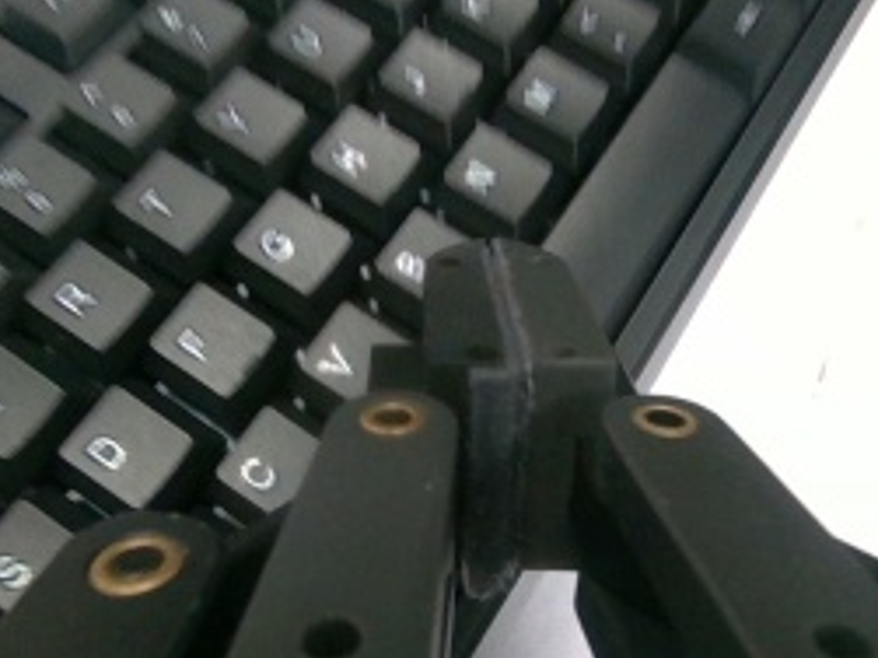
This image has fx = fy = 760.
**Question:** To put the key @ (208, 362) dead centre, is aiming the camera a bit more to the right the correct fix?
A: yes
B: no
**Answer:** B: no

**Question:** Does the keyboard @ (50, 302) come before or after the image centre in a left-to-right scan?
A: before
B: after
**Answer:** A: before

